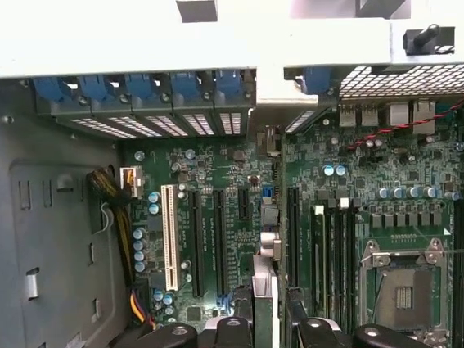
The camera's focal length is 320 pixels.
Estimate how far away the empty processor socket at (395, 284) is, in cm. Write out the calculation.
True size ≈ 7.7 cm
Edges: (360, 284), (447, 284)
Size in the image = 447 − 360 = 87 px
Depth = focal length × true size ÷ size in the image = 320 × 7.7 ÷ 87 = 28.3 cm
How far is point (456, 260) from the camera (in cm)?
27.5
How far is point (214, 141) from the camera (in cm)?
26.7
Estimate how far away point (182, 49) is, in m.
0.12
